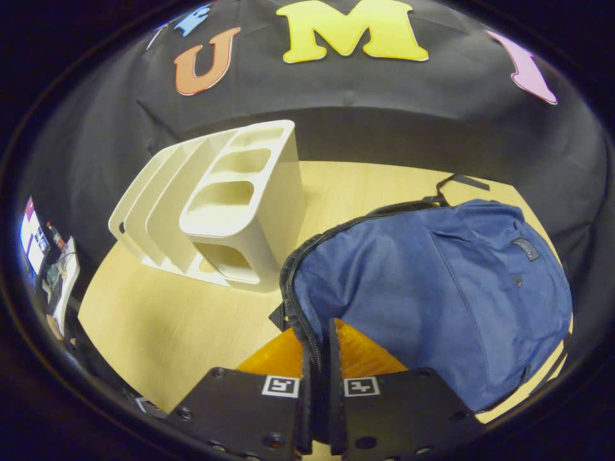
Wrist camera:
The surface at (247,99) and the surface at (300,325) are 67.4 cm apart.
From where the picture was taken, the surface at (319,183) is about 53.0 cm away.
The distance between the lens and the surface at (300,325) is 11.8 cm.
